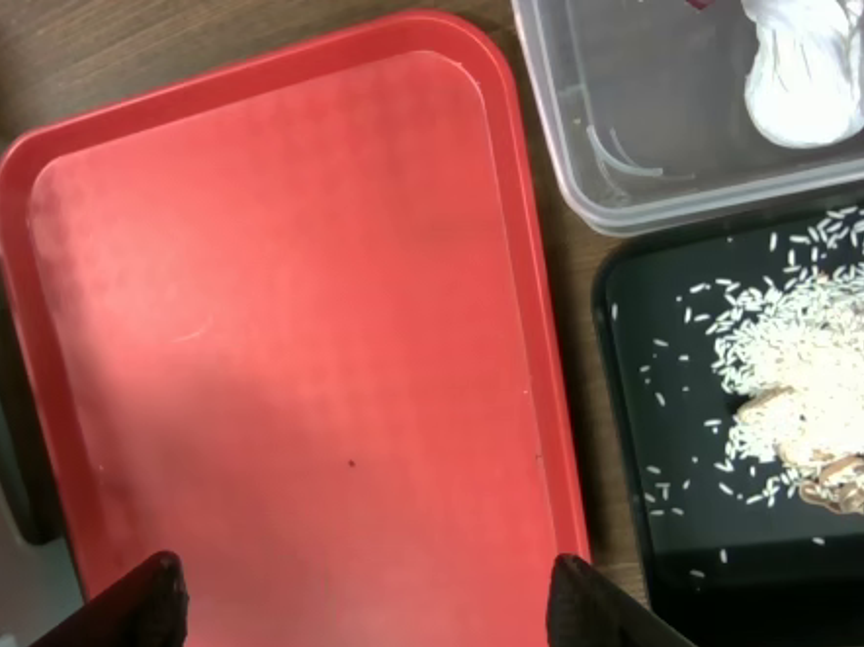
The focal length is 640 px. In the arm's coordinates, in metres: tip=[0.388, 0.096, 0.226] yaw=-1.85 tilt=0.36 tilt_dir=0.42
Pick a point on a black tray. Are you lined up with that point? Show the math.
Black tray: pixel (847, 593)
Going straight down, the gripper lands at: (478, 353)
Error right in the picture ≈ 0.171 m
Error up in the picture ≈ -0.102 m
Picture right, in the arm's axes = (cos(yaw), sin(yaw)) = (cos(-1.85), sin(-1.85)) = (-0.276, -0.961)
Picture up, in the arm's axes = (-sin(yaw), cos(yaw)) = (0.961, -0.276)
Move = error right × picture right + error up × picture up = 0.171 × (-0.276, -0.961) + (-0.102) × (0.961, -0.276) = (-0.145, -0.136) m
Goal = tip + move = (0.388, 0.096) + (-0.145, -0.136) = (0.243, -0.040) m
Distance to move = √((-0.145)² + (-0.136)²) = 0.199 m
Lined up (within 0.02 m)? 0.199 ≥ 0.02, so no
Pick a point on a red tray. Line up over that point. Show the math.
Red tray: pixel (268, 237)
Going straight down, the gripper lands at: (478, 353)
Error right in the picture ≈ -0.112 m
Error up in the picture ≈ 0.057 m
Picture right, in the arm's axes = (cos(yaw), sin(yaw)) = (cos(-1.85), sin(-1.85)) = (-0.276, -0.961)
Picture up, in the arm's axes = (-sin(yaw), cos(yaw)) = (0.961, -0.276)
Move = error right × picture right + error up × picture up = -0.112 × (-0.276, -0.961) + 0.057 × (0.961, -0.276) = (0.086, 0.092) m
Goal = tip + move = (0.388, 0.096) + (0.086, 0.092) = (0.474, 0.188) m
Distance to move = √(0.086² + 0.092²) = 0.126 m
Lined up already (within 0.02 m)? 0.126 ≥ 0.02, so no
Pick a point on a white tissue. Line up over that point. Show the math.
White tissue: pixel (829, 40)
Going straight down, the gripper lands at: (478, 353)
Error right in the picture ≈ 0.125 m
Error up in the picture ≈ 0.127 m
Picture right, in the arm's axes = (cos(yaw), sin(yaw)) = (cos(-1.85), sin(-1.85)) = (-0.276, -0.961)
Picture up, in the arm's axes = (-sin(yaw), cos(yaw)) = (0.961, -0.276)
Move = error right × picture right + error up × picture up = 0.125 × (-0.276, -0.961) + 0.127 × (0.961, -0.276) = (0.088, -0.155) m
Goal = tip + move = (0.388, 0.096) + (0.088, -0.155) = (0.476, -0.059) m
Distance to move = √(0.088² + (-0.155)²) = 0.178 m
Lined up already (within 0.02 m)? 0.178 ≥ 0.02, so no
